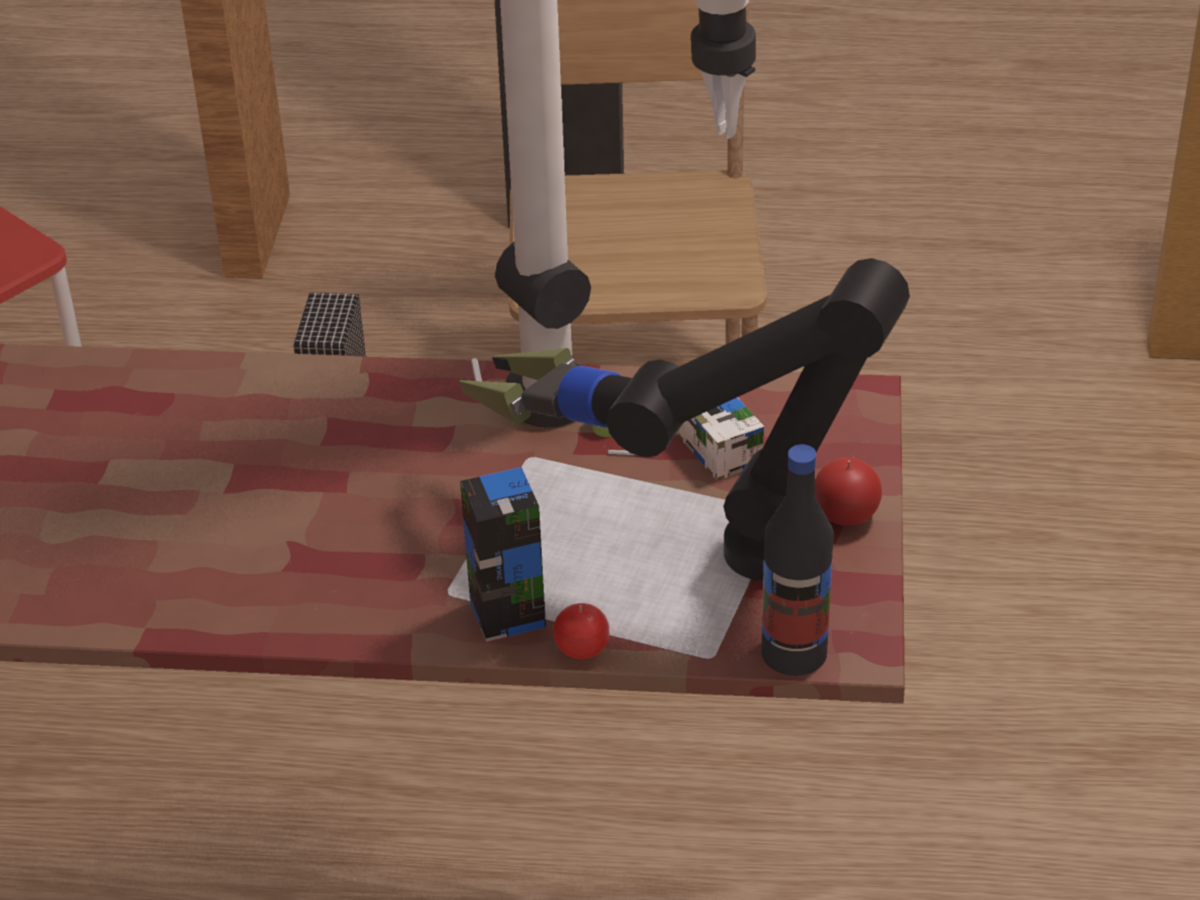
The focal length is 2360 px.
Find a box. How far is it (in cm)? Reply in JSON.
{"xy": [503, 553], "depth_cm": 266.7}
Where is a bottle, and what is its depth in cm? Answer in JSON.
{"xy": [797, 574], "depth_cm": 259.1}
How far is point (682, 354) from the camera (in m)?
4.638
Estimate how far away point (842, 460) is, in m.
2.863
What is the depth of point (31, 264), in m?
4.133
